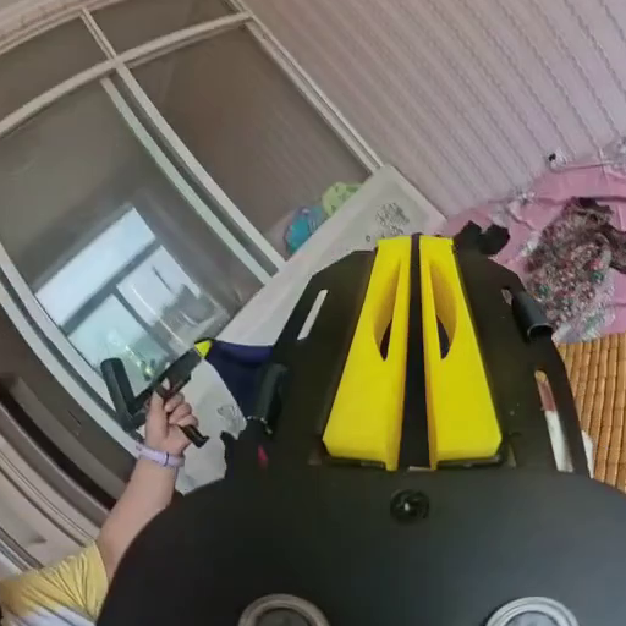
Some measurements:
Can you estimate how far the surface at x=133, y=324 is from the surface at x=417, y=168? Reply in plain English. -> Straight-line distance, the surface at x=417, y=168 to the surface at x=133, y=324: 1.58 meters.
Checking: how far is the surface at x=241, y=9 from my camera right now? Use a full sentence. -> The camera is separated from the surface at x=241, y=9 by 1.48 meters.
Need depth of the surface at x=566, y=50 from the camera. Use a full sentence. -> The surface at x=566, y=50 has a depth from the camera of 0.80 meters.
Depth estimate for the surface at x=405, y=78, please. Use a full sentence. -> The estimated depth of the surface at x=405, y=78 from the camera is 1.34 meters.
